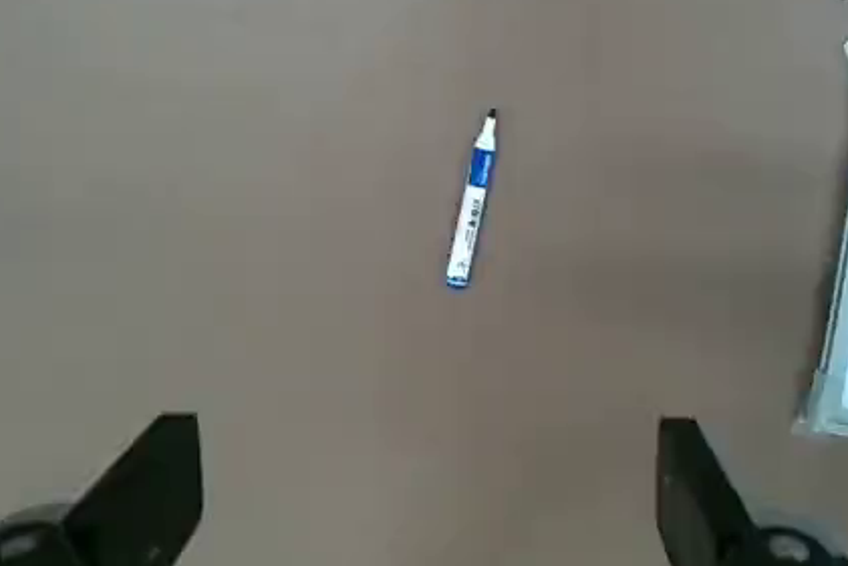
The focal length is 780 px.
### What's the approach-axis offset to the marker from the fingertips?
16.6 inches.

